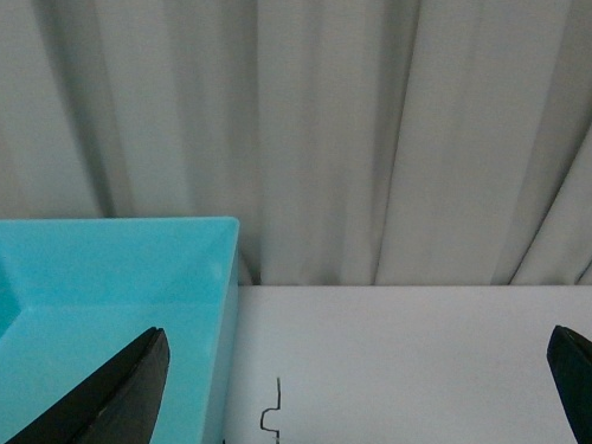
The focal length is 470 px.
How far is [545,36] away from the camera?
37.1 centimetres

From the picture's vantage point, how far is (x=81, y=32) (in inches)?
15.32

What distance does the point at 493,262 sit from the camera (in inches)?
19.90

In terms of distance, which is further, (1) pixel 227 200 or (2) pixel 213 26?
(1) pixel 227 200

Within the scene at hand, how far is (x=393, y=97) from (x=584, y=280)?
0.324 metres

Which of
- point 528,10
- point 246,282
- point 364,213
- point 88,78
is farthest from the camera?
point 246,282

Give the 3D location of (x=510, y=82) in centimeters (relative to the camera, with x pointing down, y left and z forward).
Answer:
(-11.7, -17.9, 39.0)

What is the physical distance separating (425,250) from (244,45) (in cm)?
27.0

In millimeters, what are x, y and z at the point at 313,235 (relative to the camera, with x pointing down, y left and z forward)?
(14, -18, 490)

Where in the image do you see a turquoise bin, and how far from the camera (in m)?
[47,308], 0.490 m

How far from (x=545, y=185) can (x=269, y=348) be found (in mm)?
317

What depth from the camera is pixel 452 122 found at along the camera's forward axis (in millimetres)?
407

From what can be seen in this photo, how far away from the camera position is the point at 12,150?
42.5 cm

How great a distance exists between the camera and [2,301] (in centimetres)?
46.4

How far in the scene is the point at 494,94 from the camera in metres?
0.394

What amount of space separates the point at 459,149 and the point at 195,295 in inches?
11.60

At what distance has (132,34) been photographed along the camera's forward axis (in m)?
0.374

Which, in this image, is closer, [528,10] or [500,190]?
[528,10]
